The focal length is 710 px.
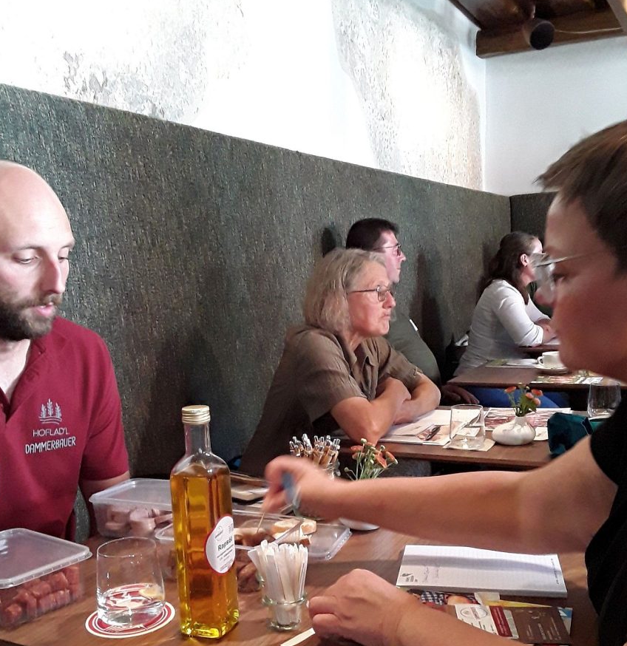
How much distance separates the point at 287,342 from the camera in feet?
8.18

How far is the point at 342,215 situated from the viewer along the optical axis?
3.54m

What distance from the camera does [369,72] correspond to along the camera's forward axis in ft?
13.5

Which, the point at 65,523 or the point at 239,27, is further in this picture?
the point at 239,27

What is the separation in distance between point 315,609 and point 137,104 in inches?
72.9

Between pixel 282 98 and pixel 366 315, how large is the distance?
1.26 m

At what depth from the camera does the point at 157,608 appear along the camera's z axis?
108cm

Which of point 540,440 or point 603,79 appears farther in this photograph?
point 603,79

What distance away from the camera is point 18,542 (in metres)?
1.25

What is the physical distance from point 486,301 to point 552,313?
3623mm

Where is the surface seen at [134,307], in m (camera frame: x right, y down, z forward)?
(-0.55, -0.05, 2.18)

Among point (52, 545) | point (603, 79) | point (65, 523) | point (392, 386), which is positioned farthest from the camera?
point (603, 79)

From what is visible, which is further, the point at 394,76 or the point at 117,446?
the point at 394,76

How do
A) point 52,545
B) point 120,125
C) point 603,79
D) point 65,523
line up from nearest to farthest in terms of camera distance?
point 52,545 < point 65,523 < point 120,125 < point 603,79

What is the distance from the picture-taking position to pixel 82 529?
1.95 meters

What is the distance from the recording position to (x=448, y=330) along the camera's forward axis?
204 inches

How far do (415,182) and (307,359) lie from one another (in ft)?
8.24

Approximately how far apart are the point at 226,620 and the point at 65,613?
0.27m

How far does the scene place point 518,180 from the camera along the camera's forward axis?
6721mm

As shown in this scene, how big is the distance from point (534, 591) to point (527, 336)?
3.36m

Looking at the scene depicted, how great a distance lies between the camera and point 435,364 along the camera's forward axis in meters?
3.96

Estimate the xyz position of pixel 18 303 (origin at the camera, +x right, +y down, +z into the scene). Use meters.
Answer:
(-0.61, -0.04, 1.46)

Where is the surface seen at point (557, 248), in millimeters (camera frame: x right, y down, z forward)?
(315, -96, 917)
